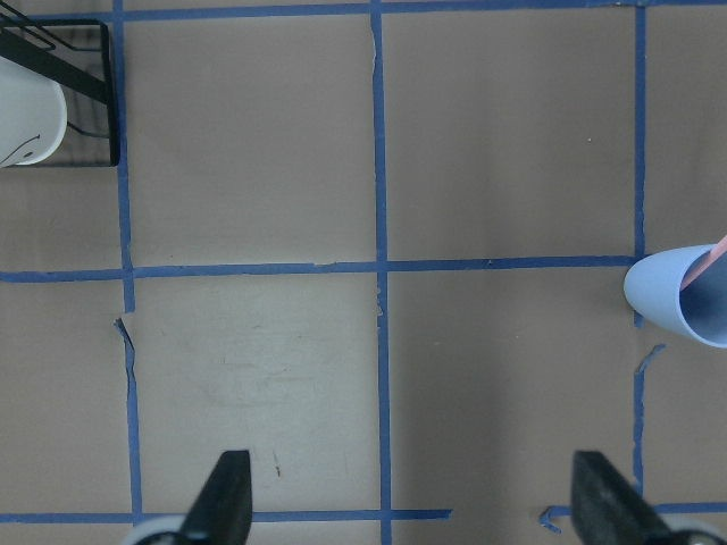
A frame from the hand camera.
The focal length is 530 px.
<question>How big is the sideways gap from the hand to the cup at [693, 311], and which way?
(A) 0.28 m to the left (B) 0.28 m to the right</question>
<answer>(B)</answer>
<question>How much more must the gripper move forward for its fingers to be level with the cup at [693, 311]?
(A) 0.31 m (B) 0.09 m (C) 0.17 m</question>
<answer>(A)</answer>
